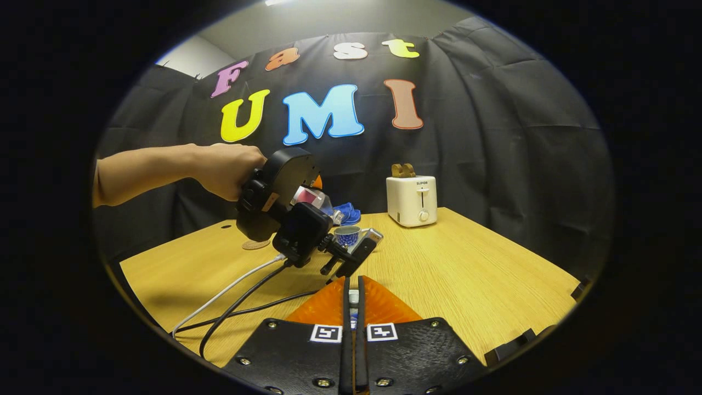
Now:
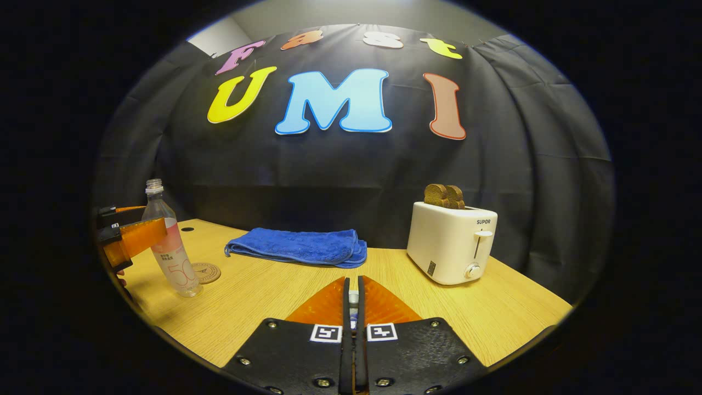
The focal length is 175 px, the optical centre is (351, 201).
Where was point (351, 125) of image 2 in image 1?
[336, 132]
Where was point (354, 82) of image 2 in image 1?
[333, 98]
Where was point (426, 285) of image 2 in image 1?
[397, 229]
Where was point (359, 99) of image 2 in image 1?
[339, 112]
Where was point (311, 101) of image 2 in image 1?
[305, 118]
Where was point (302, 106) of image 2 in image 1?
[299, 122]
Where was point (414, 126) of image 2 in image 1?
[381, 124]
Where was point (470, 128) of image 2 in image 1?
[426, 117]
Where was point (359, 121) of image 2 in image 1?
[341, 129]
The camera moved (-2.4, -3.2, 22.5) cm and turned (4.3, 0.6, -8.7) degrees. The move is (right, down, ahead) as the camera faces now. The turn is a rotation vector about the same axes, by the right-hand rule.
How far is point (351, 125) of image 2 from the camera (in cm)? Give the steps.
Same point in image 1: (336, 132)
Lens distortion: too large to triangulate
Estimated depth ≈ 43.9 cm
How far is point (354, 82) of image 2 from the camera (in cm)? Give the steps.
Same point in image 1: (333, 98)
Lens distortion: too large to triangulate
Estimated depth ≈ 42.9 cm
